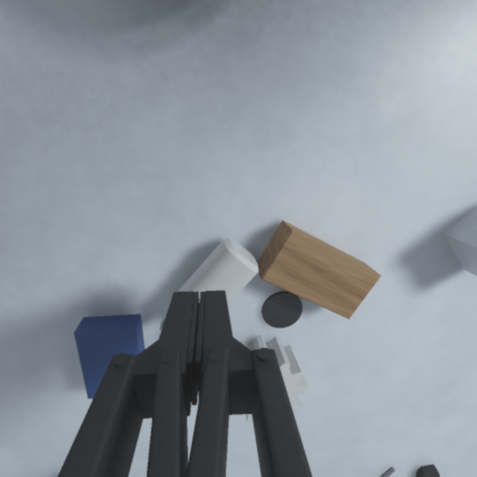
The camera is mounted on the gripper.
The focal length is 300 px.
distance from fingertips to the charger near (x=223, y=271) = 2.5 cm
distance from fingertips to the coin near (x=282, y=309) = 7.0 cm
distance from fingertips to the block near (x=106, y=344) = 6.7 cm
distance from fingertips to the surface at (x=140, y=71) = 11.2 cm
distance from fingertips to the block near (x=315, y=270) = 6.6 cm
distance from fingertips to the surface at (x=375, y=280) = 9.8 cm
